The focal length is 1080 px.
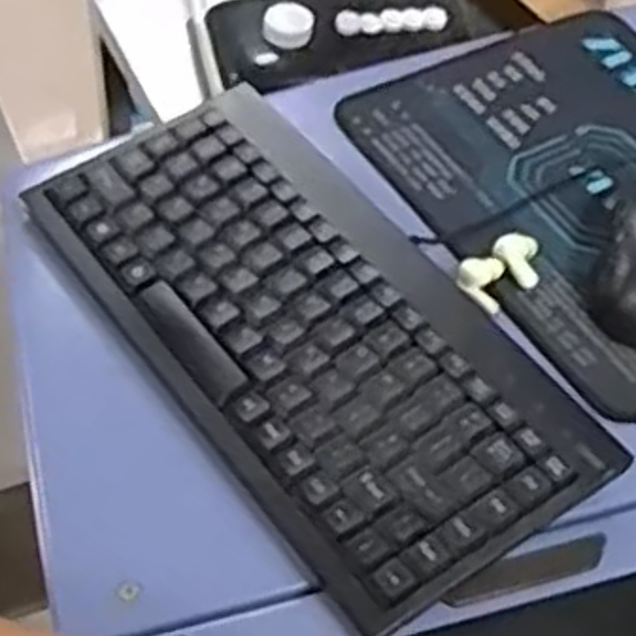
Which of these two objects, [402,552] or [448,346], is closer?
[402,552]

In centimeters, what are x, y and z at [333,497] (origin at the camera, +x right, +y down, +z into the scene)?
(0.6, 7.7, 46.4)

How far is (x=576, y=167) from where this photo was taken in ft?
2.081

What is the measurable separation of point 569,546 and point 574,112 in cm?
28.7

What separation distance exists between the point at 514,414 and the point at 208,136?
22.2cm

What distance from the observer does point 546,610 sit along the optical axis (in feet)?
1.529

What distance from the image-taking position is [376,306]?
1.722 ft

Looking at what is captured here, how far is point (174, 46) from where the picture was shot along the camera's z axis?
46.62 inches

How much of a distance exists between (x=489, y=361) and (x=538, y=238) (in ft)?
0.356

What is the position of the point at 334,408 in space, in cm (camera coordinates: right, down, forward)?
(0.7, 4.1, 49.1)

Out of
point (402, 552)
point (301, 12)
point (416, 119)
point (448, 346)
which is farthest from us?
point (301, 12)

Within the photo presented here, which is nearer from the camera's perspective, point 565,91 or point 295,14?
point 565,91

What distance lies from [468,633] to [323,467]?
0.093m

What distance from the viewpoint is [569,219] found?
60.7 centimetres

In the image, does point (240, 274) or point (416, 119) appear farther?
point (416, 119)

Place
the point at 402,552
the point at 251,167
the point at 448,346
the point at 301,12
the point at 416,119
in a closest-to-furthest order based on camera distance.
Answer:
the point at 402,552
the point at 448,346
the point at 251,167
the point at 416,119
the point at 301,12

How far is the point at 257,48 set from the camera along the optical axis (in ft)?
3.454

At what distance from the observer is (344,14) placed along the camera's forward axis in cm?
103.6

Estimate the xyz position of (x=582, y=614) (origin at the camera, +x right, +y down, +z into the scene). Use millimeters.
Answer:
(113, 128, 469)

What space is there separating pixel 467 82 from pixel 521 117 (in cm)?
4.1

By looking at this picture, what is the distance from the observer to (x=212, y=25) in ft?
3.542

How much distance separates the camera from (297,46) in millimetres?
1032

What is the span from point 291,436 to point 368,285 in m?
0.092
